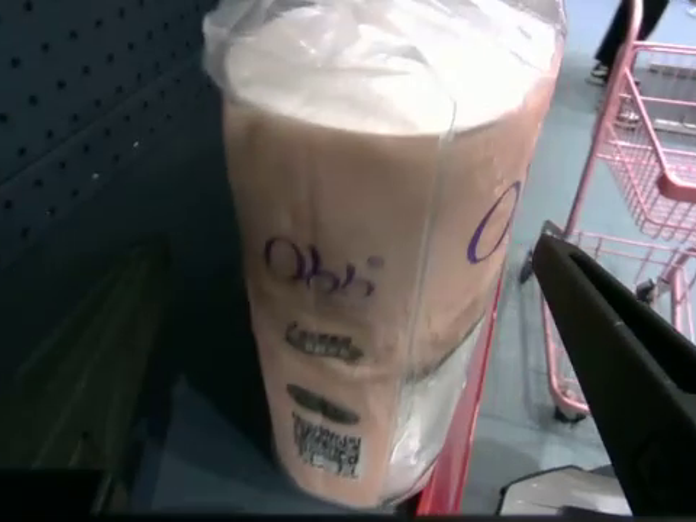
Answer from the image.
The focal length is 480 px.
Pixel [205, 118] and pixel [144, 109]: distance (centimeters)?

7.6 cm

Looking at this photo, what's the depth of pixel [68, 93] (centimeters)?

34.3 cm

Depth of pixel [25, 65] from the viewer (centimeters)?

31.0 cm

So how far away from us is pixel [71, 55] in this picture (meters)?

0.340 m

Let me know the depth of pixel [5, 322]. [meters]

0.294 m

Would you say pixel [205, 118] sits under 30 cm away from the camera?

nope

